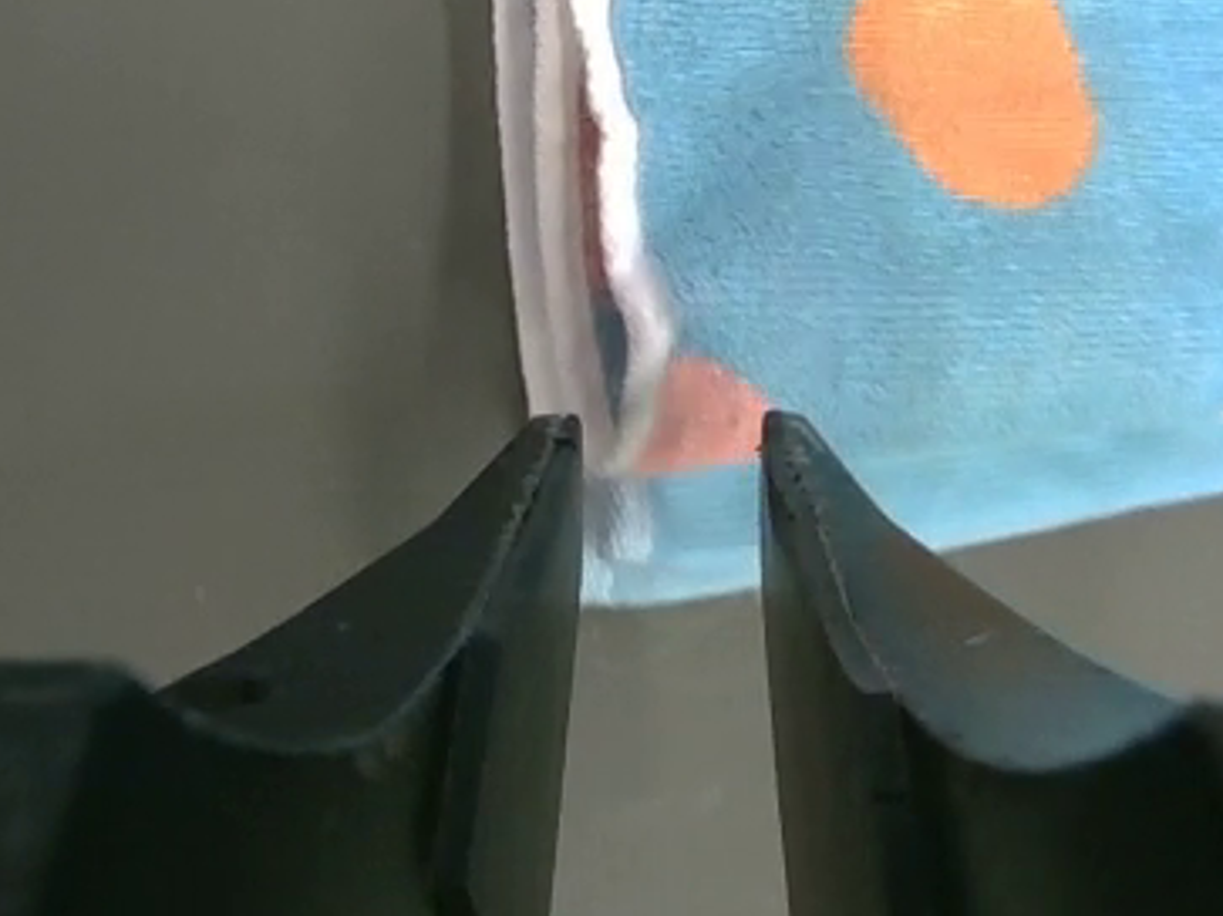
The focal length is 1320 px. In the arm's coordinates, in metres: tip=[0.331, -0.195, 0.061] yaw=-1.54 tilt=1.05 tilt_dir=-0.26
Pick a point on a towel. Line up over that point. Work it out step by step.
Towel: at (1093, 89)
Spot straight below the gripper: (596, 445)
Gap right in the image: about 0.082 m
Gap up in the image: about 0.055 m
Image right, in the arm's axes = (cos(yaw), sin(yaw)) = (cos(-1.54), sin(-1.54)) = (0.031, -1.000)
Image up, in the arm's axes = (-sin(yaw), cos(yaw)) = (1.000, 0.031)
Move = gap right * image right + gap up * image up = 0.082 * (0.031, -1.000) + 0.055 * (1.000, 0.031) = (0.058, -0.080) m
Goal = tip + move = (0.331, -0.195) + (0.058, -0.080) = (0.389, -0.275) m
Distance to move = sqrt(0.058^2 + (-0.080)^2) = 0.099 m
Already lined up (within 0.02 m)? 0.099 >= 0.02, so no
